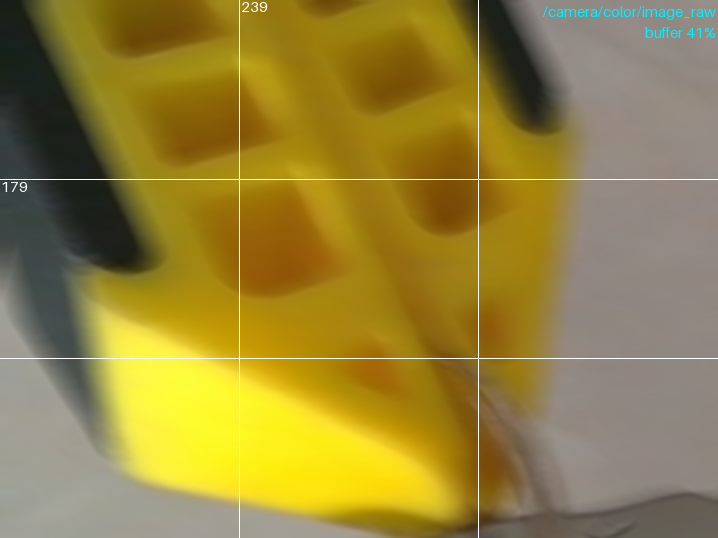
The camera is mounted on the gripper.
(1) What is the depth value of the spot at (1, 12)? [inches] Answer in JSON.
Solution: {"estimate_in": 3.8}
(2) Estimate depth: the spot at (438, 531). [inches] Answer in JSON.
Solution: {"estimate_in": 3.9}
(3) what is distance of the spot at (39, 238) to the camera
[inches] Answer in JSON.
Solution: {"estimate_in": 4.0}
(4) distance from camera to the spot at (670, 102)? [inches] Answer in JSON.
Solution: {"estimate_in": 18.1}
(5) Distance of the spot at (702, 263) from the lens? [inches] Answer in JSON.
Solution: {"estimate_in": 16.1}
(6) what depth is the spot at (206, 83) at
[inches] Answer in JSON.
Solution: {"estimate_in": 3.9}
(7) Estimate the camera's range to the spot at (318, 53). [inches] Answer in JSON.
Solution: {"estimate_in": 4.0}
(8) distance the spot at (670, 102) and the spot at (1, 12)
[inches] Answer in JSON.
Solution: {"estimate_in": 15.9}
